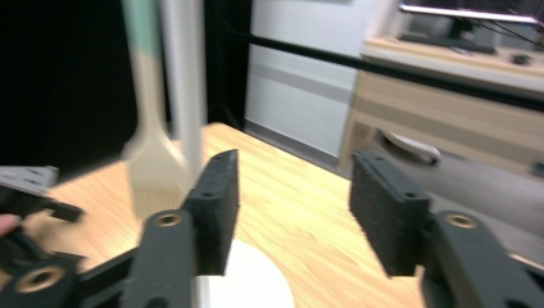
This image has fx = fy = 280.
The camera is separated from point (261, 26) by 5ft.
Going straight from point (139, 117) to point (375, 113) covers 4ft.
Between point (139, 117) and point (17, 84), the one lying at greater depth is point (139, 117).
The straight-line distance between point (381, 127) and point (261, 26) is 3ft.
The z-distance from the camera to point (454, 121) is 4ft.
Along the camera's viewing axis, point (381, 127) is 5ft out.
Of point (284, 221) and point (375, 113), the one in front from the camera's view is point (284, 221).
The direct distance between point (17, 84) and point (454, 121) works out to 6ft.
